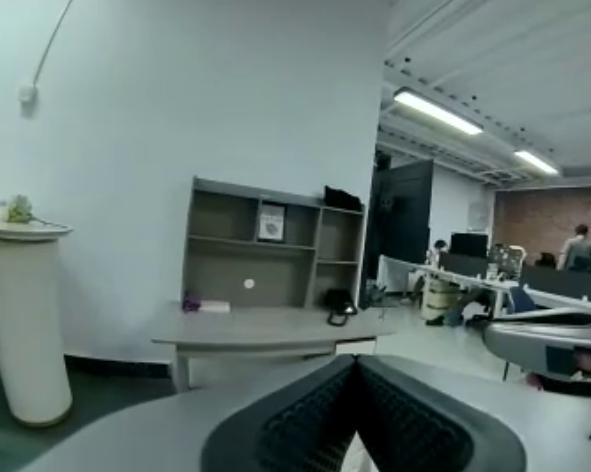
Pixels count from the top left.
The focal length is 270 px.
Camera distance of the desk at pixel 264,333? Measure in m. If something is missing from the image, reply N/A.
1.07
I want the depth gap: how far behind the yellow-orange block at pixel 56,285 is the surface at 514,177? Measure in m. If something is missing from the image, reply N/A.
N/A
